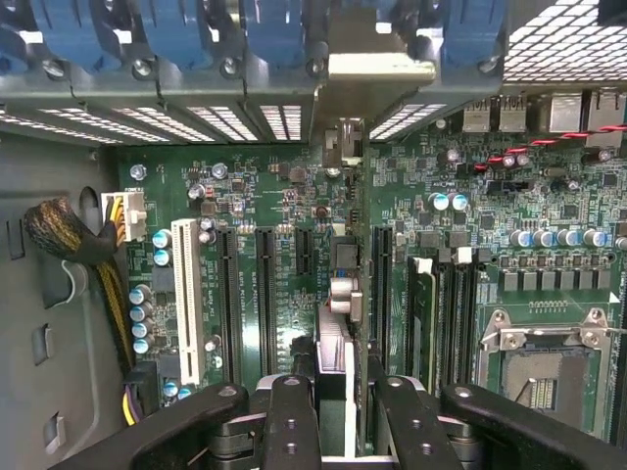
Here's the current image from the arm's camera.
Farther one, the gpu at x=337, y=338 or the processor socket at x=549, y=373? processor socket
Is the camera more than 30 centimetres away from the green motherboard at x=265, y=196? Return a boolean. False
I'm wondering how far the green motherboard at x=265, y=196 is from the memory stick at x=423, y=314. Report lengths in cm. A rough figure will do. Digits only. 10
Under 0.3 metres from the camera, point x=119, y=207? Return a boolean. True
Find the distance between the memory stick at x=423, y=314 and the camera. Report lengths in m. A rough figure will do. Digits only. 0.19
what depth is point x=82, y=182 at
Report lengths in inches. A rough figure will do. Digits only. 7
